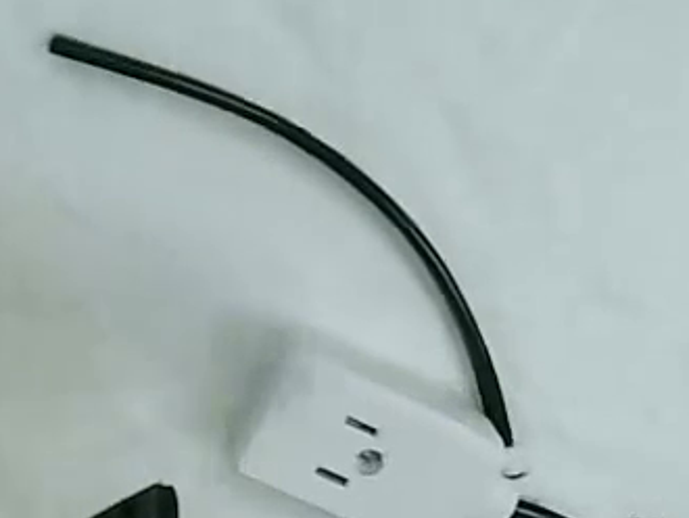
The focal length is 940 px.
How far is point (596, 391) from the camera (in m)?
0.20
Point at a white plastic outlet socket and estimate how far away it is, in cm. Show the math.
Pixel: (351, 437)
Endpoints: (264, 398), (513, 507)
Size in the image = √((513 − 264)² + (507 − 398)²) = 272 px
Physical size ≈ 5.6 cm
Distance = focal length × physical size / size in the image = 940 × 5.6 / 272 = 19.4 cm
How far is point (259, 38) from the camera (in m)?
0.18
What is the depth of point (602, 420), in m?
0.20
